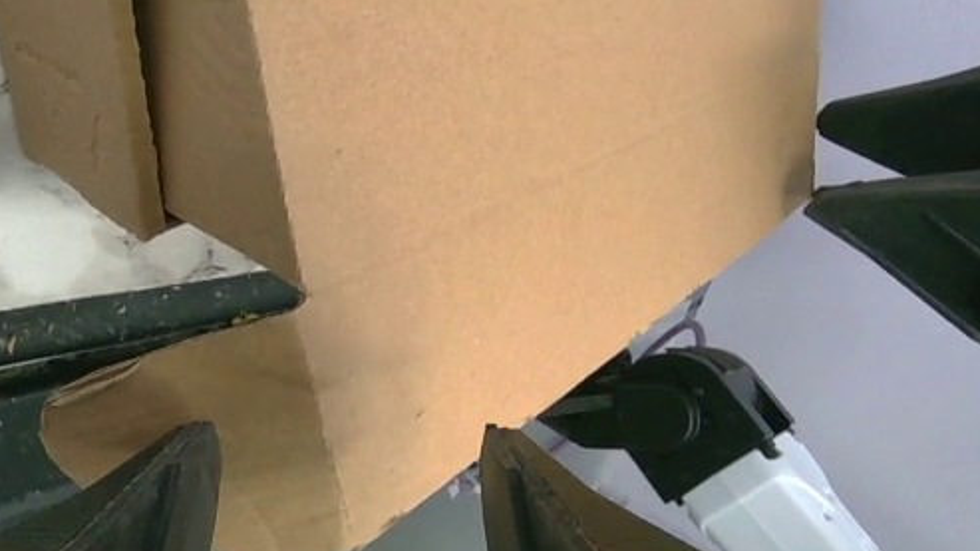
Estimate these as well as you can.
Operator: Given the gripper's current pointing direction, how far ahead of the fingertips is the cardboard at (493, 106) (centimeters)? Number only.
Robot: 6.1
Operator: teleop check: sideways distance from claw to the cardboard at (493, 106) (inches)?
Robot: right 1.2
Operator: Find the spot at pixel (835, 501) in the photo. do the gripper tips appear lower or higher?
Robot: higher
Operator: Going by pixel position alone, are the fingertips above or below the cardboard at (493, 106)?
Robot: below
